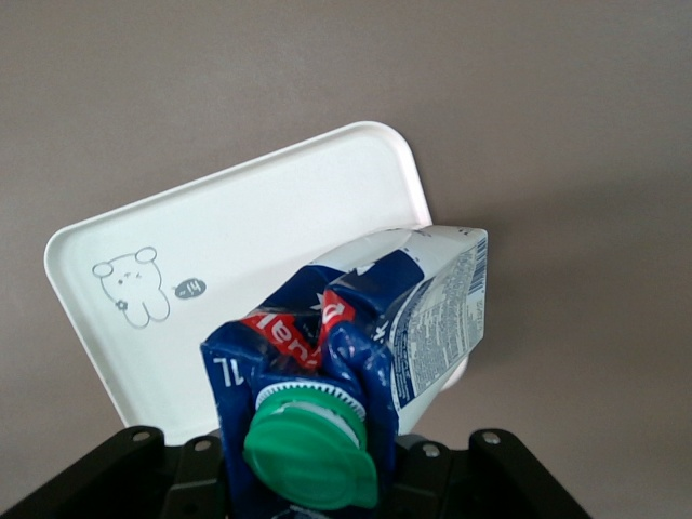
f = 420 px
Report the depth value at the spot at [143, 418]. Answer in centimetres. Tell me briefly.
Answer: From the viewpoint of this photo, the spot at [143, 418] is 38.3 cm away.
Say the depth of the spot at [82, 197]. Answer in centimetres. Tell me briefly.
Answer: Looking through the camera, the spot at [82, 197] is about 33.7 cm away.
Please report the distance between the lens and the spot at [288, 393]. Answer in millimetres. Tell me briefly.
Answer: The distance from the camera to the spot at [288, 393] is 96 mm.
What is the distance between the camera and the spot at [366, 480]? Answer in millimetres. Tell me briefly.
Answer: Measured from the camera, the spot at [366, 480] is 94 mm away.
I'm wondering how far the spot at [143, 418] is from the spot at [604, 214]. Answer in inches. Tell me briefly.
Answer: As the crow flies, the spot at [604, 214] to the spot at [143, 418] is 16.8 in.
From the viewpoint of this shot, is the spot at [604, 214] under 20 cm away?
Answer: no
